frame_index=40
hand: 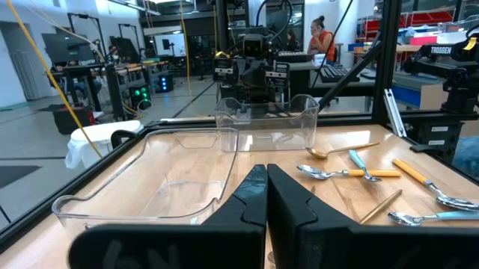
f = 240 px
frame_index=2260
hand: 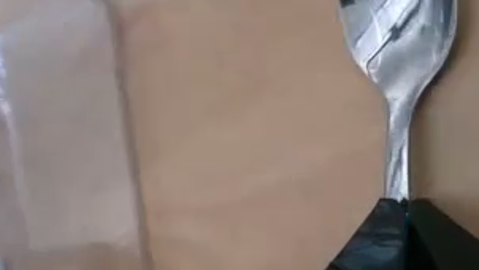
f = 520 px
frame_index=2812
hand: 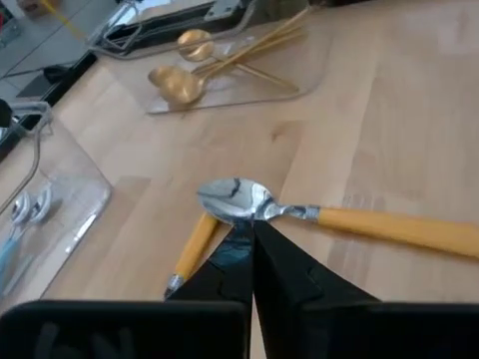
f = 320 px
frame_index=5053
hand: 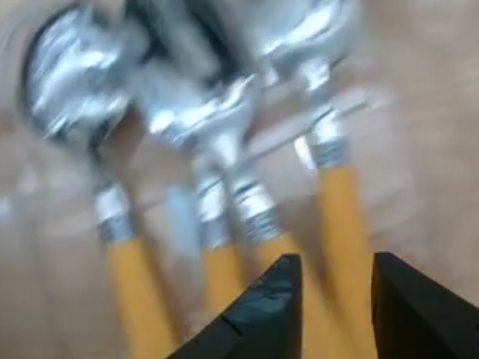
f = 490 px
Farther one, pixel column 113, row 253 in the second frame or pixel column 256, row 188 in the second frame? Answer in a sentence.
As for pixel column 113, row 253 in the second frame and pixel column 256, row 188 in the second frame, the farther away is pixel column 113, row 253 in the second frame.
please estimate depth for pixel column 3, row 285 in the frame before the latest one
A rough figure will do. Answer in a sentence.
The distance from the camera to pixel column 3, row 285 in the frame before the latest one is 1 foot.
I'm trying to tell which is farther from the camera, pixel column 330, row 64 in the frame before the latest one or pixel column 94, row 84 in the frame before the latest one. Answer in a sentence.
For pixel column 330, row 64 in the frame before the latest one versus pixel column 94, row 84 in the frame before the latest one, the deeper object is pixel column 94, row 84 in the frame before the latest one.
